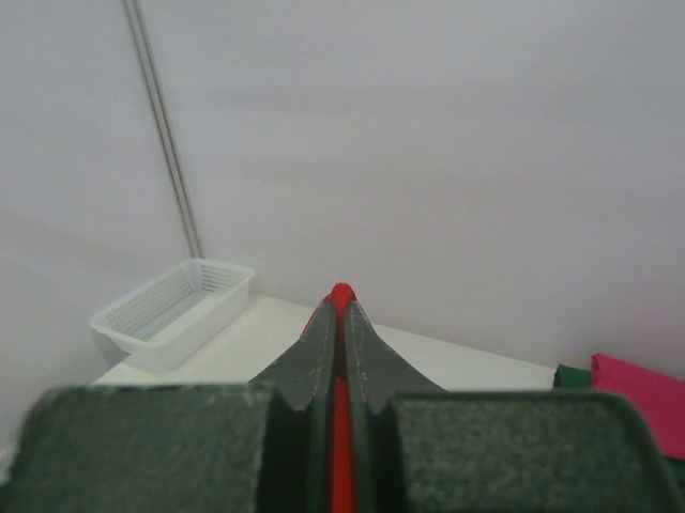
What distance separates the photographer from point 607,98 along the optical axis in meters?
0.62

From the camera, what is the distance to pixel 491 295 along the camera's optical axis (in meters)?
0.87

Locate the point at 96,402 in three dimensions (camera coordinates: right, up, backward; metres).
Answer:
(-0.020, -0.011, -0.033)

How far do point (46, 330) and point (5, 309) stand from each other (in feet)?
0.32

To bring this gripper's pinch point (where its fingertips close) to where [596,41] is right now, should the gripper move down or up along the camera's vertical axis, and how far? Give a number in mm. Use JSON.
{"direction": "up", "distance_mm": 336}

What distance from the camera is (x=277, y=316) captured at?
1104 millimetres

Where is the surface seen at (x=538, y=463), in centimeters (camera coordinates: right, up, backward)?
(1.4, -1.4, -3.0)

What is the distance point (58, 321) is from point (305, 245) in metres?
0.58

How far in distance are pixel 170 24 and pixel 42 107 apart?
319 millimetres

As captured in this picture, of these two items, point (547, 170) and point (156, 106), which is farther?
point (156, 106)

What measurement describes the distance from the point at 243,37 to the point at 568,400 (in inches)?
37.97

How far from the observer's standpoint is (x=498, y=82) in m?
0.68

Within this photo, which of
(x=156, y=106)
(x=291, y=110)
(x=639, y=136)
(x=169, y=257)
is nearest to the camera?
(x=639, y=136)

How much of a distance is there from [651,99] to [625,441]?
0.75 meters

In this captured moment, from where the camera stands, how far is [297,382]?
0.08 m

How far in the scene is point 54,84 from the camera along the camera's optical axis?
82.6 cm

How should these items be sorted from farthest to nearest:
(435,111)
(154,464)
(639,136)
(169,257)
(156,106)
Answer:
(169,257), (156,106), (435,111), (639,136), (154,464)

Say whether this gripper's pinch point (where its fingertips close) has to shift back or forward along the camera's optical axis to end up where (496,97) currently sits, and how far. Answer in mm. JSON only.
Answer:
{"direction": "forward", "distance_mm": 541}

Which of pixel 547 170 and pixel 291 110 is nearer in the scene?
pixel 547 170

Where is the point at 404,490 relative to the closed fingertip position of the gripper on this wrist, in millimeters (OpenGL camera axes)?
(6, -1, 117)

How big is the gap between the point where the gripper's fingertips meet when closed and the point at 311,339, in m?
0.04

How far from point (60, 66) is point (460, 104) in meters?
0.79

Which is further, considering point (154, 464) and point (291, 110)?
point (291, 110)

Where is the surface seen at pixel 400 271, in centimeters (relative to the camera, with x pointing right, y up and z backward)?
(12.9, -2.2, -94.4)

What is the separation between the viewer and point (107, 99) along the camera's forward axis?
0.93 meters

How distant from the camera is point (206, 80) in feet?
3.08

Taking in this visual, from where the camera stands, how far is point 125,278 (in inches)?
41.86
